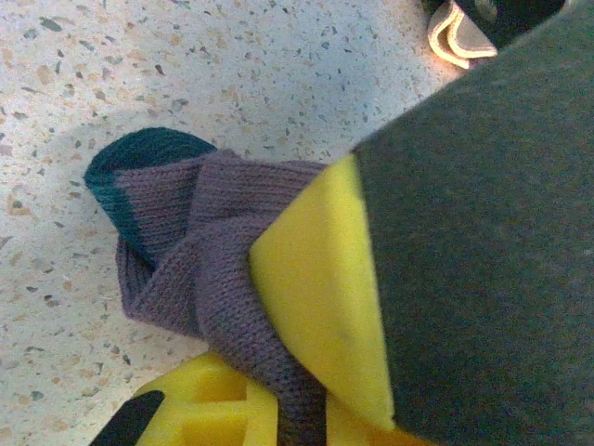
The depth at pixel column 368, row 55 is sixteen centimetres.
Looking at pixel column 267, row 196 and pixel column 343, row 77, the one further back is pixel column 343, row 77.
The straight-line distance between pixel column 39, row 122 and pixel column 343, row 77 is eleven centimetres.
In terms of distance to the camera, between pixel column 289, row 29 and pixel column 39, row 122 the larger belongs to pixel column 289, row 29.
The camera sees pixel column 1, row 292 at a depth of nine centimetres.
From pixel column 267, row 196 to pixel column 368, row 55 it is eleven centimetres.
The camera sees pixel column 12, row 256 at a depth of nine centimetres.
